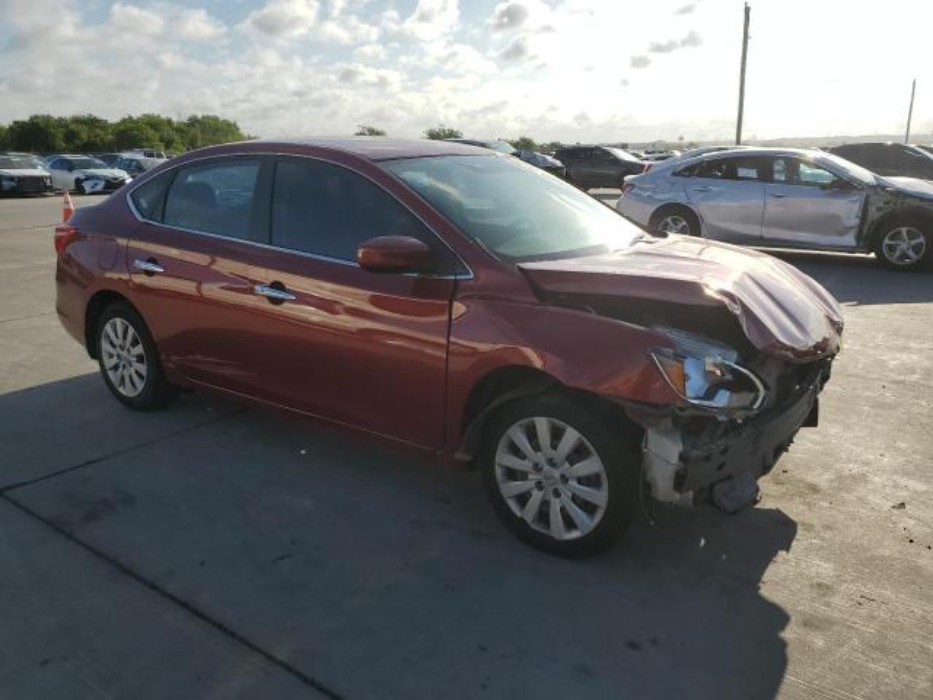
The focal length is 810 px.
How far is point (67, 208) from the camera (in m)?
7.615
